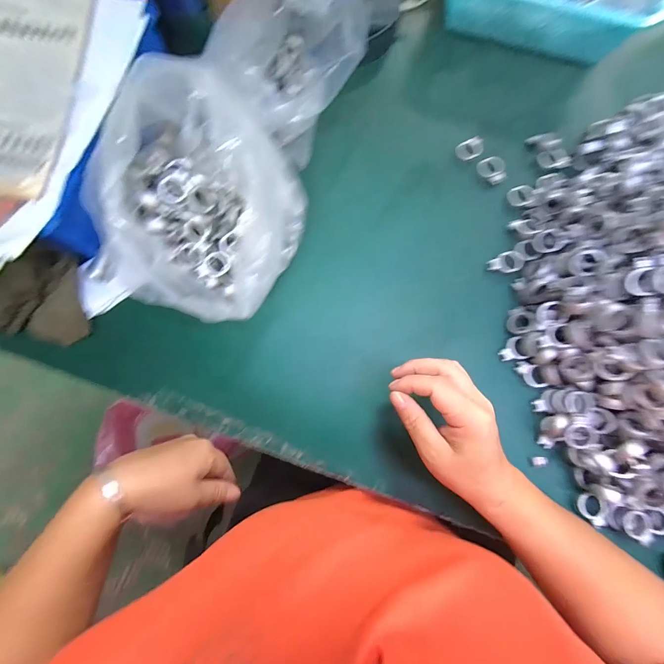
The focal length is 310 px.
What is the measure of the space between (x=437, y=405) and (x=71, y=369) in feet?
1.26

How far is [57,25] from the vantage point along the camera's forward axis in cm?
30.8

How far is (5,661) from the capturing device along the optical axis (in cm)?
20.5

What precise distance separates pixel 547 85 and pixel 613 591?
1.875 feet

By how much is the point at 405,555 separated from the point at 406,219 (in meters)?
0.34

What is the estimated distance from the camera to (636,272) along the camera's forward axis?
281 mm

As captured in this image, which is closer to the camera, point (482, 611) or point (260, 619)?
point (260, 619)

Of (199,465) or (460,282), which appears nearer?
(199,465)

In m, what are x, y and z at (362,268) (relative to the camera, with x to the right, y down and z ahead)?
(0.039, -0.079, 0.391)

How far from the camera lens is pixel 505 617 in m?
0.19

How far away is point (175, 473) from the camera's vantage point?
0.923 feet

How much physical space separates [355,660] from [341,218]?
0.38m

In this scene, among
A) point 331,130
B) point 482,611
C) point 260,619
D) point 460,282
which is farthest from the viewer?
point 331,130

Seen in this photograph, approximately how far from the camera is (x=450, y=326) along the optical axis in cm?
37.5

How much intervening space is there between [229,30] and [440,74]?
28.0cm

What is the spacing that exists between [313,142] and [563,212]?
0.31 metres

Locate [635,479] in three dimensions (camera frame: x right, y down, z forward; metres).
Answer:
(0.280, 0.136, 0.289)

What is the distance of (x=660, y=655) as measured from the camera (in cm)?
20.5

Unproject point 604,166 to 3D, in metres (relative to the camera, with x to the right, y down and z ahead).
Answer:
(0.303, -0.184, 0.348)

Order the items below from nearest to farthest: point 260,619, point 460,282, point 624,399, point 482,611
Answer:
point 260,619
point 482,611
point 624,399
point 460,282

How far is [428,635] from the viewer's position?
6.70 inches

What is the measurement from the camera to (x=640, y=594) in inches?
8.84
